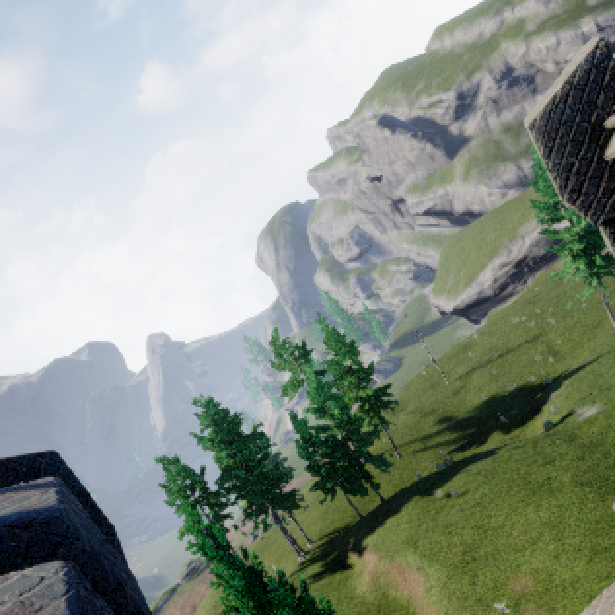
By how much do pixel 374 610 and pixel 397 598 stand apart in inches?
57.7

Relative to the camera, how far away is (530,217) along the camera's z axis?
251 feet

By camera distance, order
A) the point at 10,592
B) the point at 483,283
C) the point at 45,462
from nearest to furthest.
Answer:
1. the point at 10,592
2. the point at 45,462
3. the point at 483,283

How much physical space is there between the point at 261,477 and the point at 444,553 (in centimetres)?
1396

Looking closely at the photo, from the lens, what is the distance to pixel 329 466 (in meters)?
41.0

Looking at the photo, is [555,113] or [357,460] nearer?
[555,113]

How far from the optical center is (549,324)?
58786mm

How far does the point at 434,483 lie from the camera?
3807 centimetres

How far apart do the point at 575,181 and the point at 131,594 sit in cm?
857

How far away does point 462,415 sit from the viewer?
51.7 m

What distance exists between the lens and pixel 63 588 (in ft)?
7.51

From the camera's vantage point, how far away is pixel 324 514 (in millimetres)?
47230

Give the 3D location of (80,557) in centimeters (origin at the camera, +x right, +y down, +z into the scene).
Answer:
(-149, 164, 374)

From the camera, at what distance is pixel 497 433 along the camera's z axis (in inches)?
1795

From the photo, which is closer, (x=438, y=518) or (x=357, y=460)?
(x=438, y=518)

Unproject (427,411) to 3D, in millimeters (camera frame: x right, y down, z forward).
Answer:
(10302, 9586, 55432)

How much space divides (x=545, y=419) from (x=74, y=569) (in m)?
43.4

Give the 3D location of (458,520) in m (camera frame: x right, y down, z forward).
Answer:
(7.99, 11.63, 33.02)

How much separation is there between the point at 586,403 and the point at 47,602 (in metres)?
41.1

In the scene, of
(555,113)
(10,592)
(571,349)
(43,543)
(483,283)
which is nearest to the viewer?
(10,592)

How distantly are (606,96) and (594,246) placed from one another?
37.2m

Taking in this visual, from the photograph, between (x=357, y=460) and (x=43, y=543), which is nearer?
(x=43, y=543)

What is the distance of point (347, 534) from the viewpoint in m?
40.1
